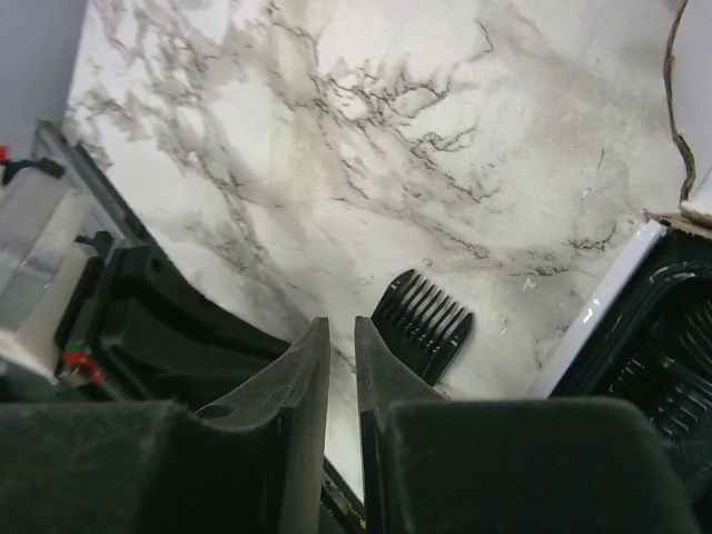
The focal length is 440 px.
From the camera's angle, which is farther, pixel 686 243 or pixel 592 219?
pixel 592 219

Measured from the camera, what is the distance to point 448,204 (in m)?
0.219

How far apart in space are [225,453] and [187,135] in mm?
345

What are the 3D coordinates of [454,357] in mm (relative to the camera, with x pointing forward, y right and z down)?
(223, 49, 45)

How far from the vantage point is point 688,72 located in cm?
15.9

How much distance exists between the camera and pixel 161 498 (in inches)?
1.29

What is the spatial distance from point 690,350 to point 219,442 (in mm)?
137

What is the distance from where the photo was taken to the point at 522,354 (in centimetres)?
20.5

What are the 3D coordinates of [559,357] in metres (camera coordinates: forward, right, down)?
(0.137, 0.063, 0.028)

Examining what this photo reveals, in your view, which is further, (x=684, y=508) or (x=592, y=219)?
(x=592, y=219)

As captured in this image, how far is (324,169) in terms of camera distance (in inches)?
10.41

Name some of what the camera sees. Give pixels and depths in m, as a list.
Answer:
- comb guard (423, 322): 0.228 m

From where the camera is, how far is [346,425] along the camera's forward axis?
0.896 ft

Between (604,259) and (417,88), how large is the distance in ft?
0.401

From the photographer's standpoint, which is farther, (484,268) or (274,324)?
(274,324)

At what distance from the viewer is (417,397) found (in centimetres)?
7.9

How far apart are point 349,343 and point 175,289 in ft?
0.348

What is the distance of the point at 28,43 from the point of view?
454 mm
